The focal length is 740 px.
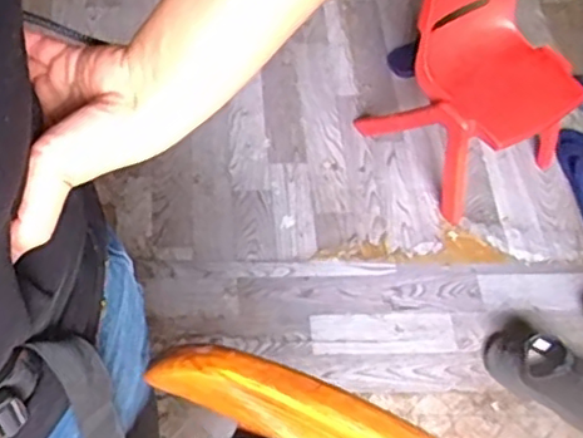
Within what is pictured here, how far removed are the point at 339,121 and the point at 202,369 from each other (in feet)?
4.233

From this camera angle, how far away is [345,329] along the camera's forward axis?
59.48 inches

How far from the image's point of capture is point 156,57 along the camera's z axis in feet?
1.197

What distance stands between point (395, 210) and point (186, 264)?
1.563 feet

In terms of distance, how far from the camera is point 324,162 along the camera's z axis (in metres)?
1.717

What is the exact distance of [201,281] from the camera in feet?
5.013

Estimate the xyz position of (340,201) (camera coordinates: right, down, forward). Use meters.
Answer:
(0.099, -0.037, 1.660)

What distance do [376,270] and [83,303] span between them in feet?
3.876

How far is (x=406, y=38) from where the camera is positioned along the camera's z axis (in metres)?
1.885

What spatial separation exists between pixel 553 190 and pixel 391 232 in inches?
14.70

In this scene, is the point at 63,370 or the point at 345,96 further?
the point at 345,96

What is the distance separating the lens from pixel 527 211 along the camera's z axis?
1.700m

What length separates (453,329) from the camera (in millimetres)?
1531

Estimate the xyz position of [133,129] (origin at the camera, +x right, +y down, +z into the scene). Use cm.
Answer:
(-8.1, -4.5, 36.8)

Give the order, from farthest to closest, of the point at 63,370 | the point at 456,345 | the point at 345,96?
the point at 345,96, the point at 456,345, the point at 63,370

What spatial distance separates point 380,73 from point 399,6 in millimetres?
200

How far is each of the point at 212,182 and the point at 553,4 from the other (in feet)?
3.409

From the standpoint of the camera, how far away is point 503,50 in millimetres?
1571

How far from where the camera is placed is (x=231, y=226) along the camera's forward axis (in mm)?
1616

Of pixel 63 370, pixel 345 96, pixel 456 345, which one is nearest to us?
pixel 63 370

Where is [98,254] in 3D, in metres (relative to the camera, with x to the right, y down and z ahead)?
(-0.126, 0.023, 0.468)
